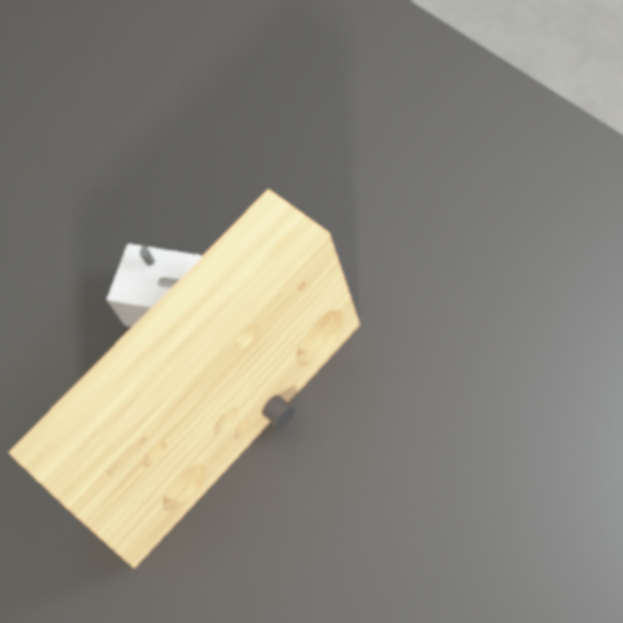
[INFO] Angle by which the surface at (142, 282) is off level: 0°
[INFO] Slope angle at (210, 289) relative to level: 0°
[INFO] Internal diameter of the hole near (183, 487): 3.6 cm
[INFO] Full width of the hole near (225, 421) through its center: 2.1 cm
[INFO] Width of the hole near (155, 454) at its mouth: 1.9 cm
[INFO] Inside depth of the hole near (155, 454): 0.7 cm
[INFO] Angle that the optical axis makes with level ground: 61°
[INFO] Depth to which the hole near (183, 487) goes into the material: 0.7 cm
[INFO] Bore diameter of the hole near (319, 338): 4.4 cm
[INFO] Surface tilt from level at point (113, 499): 90°
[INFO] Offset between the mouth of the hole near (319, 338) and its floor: 1.1 cm
